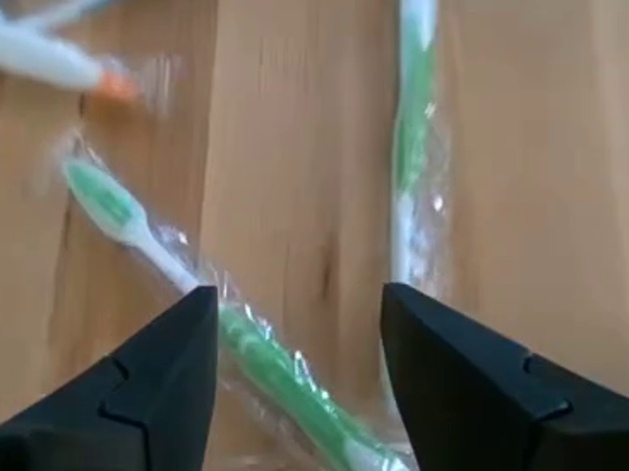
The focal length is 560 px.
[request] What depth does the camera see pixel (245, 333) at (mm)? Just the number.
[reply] 168
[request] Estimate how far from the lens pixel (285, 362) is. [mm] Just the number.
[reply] 168
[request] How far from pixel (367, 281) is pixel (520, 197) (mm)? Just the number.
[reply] 59
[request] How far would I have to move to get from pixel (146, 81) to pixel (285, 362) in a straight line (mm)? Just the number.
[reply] 103
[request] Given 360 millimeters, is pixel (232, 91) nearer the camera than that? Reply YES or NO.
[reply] YES
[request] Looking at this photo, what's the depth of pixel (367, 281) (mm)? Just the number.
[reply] 177
